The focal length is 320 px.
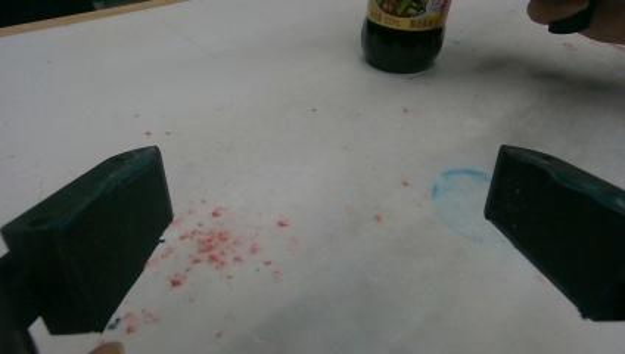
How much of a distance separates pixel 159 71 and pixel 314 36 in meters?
0.148

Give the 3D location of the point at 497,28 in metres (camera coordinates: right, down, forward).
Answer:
(0.194, -0.158, 0.332)

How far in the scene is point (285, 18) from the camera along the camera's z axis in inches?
13.76

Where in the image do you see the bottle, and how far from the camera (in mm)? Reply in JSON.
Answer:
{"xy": [404, 34], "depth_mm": 231}

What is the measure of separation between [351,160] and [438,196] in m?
0.050

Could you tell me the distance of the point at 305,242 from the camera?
0.140 meters

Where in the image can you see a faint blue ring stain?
(460,199)

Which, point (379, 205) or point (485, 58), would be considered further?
point (485, 58)

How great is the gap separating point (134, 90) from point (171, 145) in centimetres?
7.8

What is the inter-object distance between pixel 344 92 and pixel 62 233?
207 mm

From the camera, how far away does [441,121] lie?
208 mm

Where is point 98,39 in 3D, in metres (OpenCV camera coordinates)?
(-0.205, -0.133, 0.300)

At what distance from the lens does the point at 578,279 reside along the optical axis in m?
0.063

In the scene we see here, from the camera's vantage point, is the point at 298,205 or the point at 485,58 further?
the point at 485,58

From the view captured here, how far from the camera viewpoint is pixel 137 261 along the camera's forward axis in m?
0.070

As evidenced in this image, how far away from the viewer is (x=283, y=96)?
0.228m

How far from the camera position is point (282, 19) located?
1.130ft

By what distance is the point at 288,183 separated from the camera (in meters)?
0.166

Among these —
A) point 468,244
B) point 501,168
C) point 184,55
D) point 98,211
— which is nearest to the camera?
point 98,211
